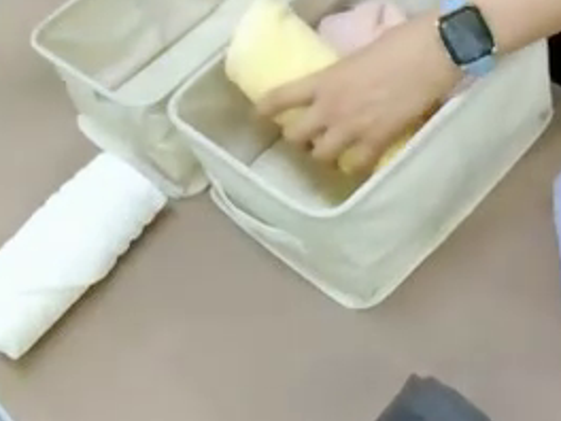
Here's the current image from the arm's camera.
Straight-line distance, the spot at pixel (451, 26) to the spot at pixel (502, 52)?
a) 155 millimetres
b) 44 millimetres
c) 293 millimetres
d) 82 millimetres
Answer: b)
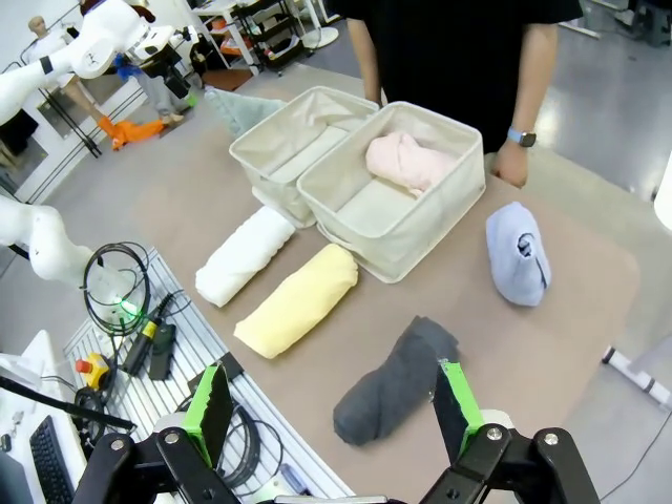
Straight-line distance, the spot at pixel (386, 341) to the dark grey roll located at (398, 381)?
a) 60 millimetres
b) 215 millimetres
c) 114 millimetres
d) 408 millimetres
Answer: c)
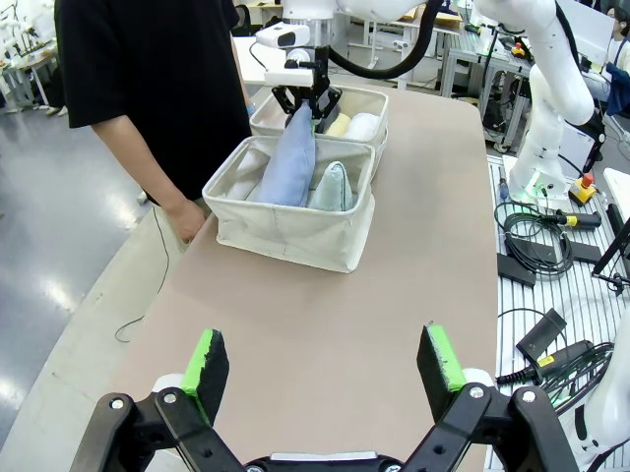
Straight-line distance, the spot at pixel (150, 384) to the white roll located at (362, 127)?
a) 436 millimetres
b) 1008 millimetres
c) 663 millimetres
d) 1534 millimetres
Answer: c)
